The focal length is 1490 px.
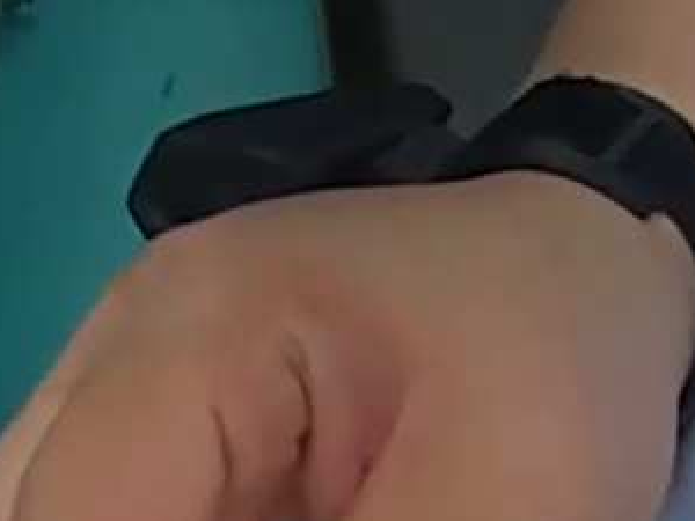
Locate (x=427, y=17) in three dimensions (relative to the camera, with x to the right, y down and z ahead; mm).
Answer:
(65, -196, 1188)

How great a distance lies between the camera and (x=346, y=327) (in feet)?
0.572

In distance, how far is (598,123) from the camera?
236mm

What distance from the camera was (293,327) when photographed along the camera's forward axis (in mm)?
172

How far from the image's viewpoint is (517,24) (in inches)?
47.27

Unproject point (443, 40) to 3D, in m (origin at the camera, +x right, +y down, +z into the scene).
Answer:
(0.078, -0.177, 1.189)

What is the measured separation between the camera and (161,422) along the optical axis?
161 millimetres

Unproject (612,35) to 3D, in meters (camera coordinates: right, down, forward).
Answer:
(0.054, -0.045, 0.297)

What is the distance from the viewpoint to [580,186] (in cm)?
21.8

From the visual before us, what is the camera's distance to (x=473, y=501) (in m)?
0.173

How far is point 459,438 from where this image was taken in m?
0.176

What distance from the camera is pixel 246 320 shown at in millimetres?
171
